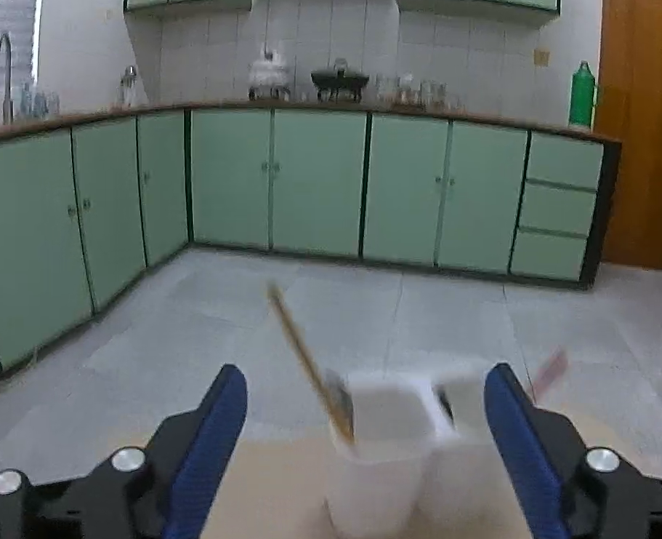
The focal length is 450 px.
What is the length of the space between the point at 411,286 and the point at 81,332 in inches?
56.50

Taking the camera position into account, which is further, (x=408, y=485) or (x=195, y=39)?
(x=195, y=39)

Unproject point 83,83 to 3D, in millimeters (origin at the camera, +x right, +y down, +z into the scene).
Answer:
(-1320, -959, 1937)

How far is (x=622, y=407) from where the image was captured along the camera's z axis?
46.29 inches

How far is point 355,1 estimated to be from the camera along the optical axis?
2225 mm

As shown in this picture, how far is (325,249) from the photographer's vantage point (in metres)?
2.238

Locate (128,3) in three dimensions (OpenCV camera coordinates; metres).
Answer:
(-1.199, -1.512, 2.051)

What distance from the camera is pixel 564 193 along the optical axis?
1.846 metres

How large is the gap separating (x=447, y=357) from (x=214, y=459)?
147.7 cm

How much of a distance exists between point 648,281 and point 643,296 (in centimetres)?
29.3

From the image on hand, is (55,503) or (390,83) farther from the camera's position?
(390,83)

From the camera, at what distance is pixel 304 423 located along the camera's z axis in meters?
1.171

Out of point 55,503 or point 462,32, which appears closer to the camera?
point 55,503

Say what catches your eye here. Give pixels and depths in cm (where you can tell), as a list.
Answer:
- red-tipped chopstick [549,369]
- white two-compartment utensil holder [408,456]: 26.5 cm
- light wooden chopstick [309,361]

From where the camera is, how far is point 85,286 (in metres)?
1.506

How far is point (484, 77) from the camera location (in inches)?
87.91

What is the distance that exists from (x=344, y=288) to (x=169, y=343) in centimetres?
81.8

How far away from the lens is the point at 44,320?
1.314 m
